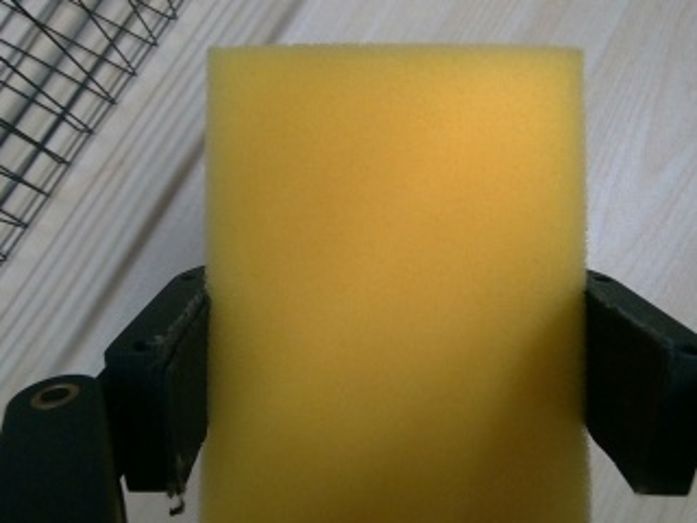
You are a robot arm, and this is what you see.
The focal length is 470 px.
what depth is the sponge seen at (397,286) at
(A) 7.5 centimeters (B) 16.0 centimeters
A
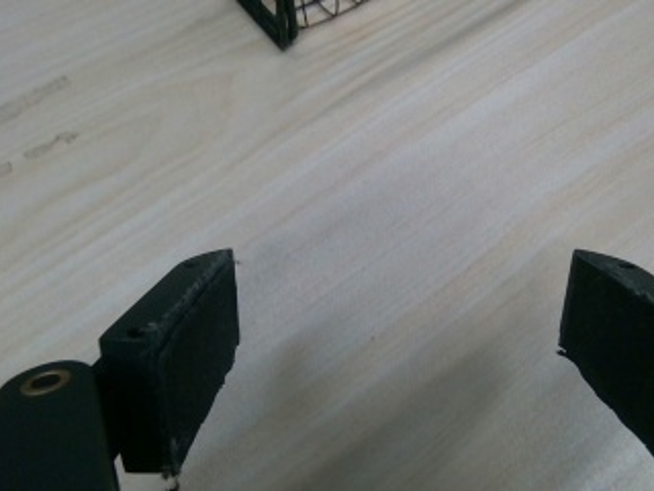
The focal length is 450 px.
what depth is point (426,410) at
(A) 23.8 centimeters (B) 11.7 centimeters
B
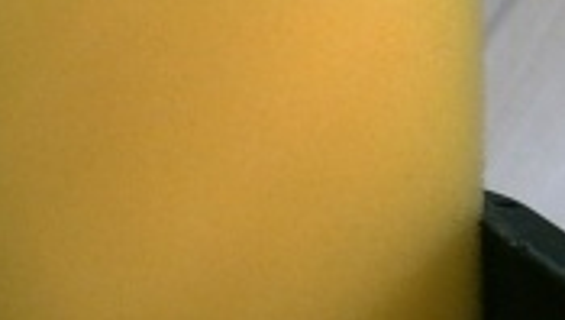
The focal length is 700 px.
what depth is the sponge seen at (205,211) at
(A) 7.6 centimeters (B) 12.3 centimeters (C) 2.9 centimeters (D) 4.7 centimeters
A
